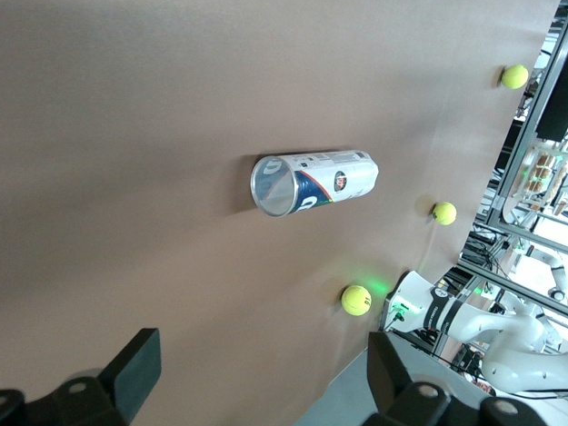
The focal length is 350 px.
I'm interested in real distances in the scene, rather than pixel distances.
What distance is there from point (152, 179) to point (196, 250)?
0.12 meters

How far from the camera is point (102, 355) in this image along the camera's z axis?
38.7 cm

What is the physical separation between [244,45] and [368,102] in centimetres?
27.9

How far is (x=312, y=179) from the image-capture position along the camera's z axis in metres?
0.43

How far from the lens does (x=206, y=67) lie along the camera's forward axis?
351mm

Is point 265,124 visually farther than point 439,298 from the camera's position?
No

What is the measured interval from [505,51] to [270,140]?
937 mm

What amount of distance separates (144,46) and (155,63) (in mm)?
16

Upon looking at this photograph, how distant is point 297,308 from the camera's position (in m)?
0.68

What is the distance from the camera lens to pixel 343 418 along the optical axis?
945mm

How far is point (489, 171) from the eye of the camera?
4.729ft

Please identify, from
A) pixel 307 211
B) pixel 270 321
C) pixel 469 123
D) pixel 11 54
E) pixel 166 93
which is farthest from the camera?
pixel 469 123

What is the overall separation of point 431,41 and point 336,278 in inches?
19.76

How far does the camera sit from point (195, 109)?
14.16 inches

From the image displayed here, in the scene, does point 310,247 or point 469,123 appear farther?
point 469,123

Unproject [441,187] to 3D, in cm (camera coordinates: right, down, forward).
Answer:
(47.1, -7.6, 104.9)

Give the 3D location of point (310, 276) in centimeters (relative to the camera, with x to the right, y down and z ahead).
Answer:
(5.0, 12.0, 66.5)

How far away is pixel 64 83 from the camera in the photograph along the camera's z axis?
26.9 centimetres

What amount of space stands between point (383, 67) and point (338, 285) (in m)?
0.45

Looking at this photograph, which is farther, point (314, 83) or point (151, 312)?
point (314, 83)

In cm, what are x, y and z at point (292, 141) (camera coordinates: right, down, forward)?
(1.1, -9.9, 48.7)

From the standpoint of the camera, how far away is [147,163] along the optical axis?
34.3 centimetres

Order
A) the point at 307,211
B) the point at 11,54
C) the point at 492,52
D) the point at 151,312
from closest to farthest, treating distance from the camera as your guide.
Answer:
1. the point at 11,54
2. the point at 151,312
3. the point at 307,211
4. the point at 492,52
